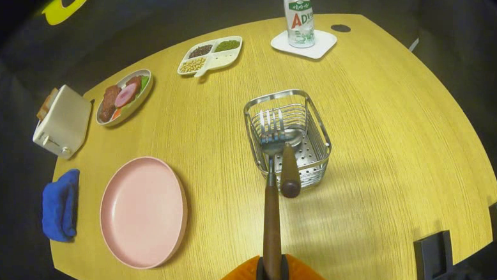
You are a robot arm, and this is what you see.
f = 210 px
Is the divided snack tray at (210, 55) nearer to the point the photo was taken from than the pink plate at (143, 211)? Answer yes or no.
No.

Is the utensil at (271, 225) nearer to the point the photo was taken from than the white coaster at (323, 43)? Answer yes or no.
Yes.

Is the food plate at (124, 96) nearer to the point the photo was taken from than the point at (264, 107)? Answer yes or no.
No.

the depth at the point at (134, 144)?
40.4 centimetres.

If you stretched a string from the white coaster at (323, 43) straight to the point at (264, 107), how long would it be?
25.7 centimetres.

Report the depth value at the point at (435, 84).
29.9 centimetres.

